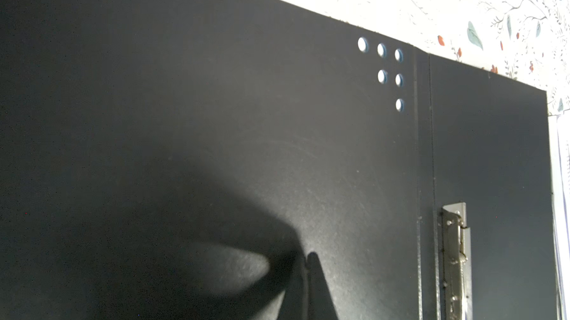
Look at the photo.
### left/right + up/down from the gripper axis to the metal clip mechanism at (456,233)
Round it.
The in-plane displacement from the gripper axis to the metal clip mechanism at (456,233) amounts to 11 centimeters to the right and 3 centimeters down.

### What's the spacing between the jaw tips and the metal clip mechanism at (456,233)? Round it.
The distance from the fingertips to the metal clip mechanism at (456,233) is 12 centimeters.

